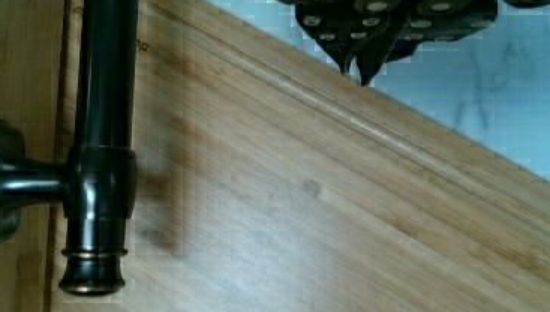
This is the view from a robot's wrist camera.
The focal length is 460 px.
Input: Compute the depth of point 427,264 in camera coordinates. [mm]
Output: 243
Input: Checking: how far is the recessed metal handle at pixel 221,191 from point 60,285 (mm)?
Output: not in this picture
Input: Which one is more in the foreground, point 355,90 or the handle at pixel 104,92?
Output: handle at pixel 104,92
